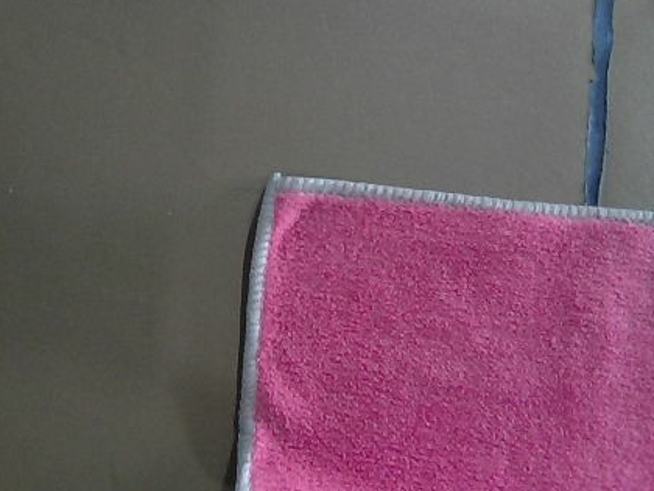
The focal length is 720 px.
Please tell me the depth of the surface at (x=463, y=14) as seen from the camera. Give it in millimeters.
Approximately 308 millimeters.
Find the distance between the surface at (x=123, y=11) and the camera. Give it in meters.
It's roughly 0.283 meters from the lens.
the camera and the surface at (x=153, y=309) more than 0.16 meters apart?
yep
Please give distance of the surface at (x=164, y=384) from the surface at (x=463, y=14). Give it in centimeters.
roughly 19.5 centimeters
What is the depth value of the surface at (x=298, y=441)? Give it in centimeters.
About 27.3 centimeters from the camera.
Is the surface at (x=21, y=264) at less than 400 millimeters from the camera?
yep
